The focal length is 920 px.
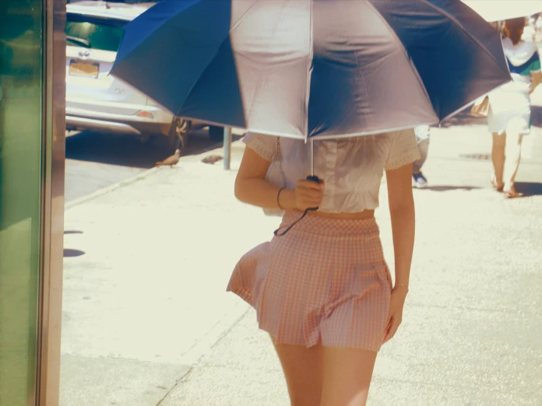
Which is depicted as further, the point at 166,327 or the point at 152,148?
the point at 152,148

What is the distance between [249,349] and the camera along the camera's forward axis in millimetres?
5064

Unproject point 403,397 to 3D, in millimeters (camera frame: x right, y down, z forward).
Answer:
(644, 947, 4442)

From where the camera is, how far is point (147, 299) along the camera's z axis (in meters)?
5.85

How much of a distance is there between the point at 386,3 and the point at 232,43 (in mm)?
470

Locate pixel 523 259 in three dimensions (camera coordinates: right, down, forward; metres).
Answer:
(1.95, 0.44, 7.06)

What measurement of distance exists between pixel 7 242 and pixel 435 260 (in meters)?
4.54

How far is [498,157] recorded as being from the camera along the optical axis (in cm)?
969

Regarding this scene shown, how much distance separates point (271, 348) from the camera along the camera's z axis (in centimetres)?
510

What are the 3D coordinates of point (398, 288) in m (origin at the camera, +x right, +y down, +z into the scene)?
(0.42, 0.28, 2.99)

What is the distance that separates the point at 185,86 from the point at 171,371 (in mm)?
2490

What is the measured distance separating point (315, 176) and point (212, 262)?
4.00m

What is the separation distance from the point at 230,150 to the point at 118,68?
309 inches

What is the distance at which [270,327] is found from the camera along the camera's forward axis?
9.71 ft

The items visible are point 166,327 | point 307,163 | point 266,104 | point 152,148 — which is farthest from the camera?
point 152,148

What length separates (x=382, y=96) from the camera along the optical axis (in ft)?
8.30

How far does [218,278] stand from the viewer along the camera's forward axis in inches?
252

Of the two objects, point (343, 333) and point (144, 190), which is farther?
point (144, 190)

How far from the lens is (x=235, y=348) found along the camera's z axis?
16.7 ft

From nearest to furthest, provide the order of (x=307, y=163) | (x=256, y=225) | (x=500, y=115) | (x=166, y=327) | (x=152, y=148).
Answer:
(x=307, y=163)
(x=166, y=327)
(x=256, y=225)
(x=500, y=115)
(x=152, y=148)

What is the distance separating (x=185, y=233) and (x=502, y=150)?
393cm

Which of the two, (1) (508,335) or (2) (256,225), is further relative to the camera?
(2) (256,225)

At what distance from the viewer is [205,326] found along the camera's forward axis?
543cm
